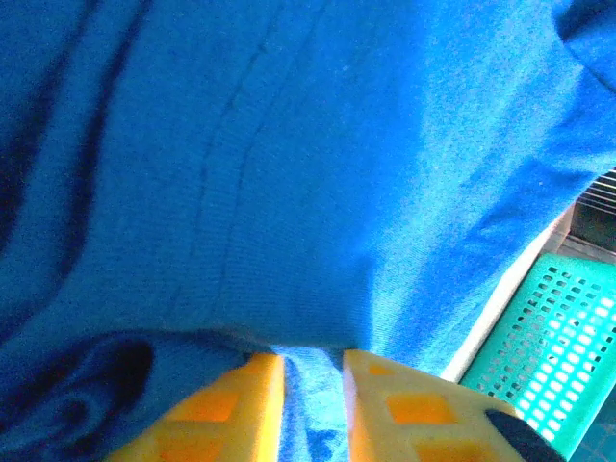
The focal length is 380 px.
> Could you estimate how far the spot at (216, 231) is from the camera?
about 7.1 centimeters
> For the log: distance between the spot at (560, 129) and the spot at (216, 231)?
about 16.6 centimeters
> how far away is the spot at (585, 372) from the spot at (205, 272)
about 40.9 centimeters
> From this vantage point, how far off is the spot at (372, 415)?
about 6.1 centimeters
